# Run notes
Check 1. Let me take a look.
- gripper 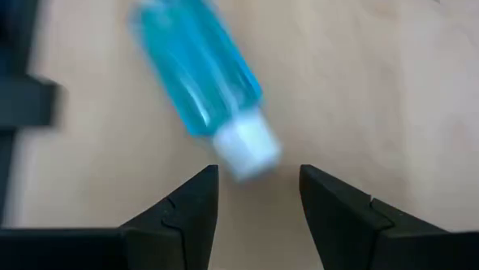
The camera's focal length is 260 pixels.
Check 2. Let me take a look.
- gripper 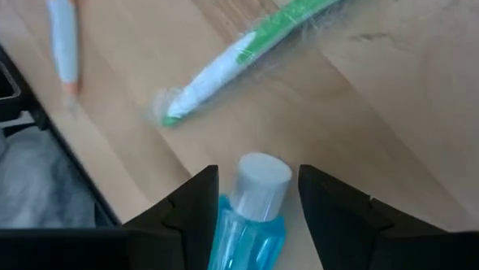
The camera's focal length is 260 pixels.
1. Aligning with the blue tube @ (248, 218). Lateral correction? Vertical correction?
3 millimeters to the left / 23 millimeters down
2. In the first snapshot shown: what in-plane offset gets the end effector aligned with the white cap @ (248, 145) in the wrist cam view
4 millimeters to the left / 14 millimeters up
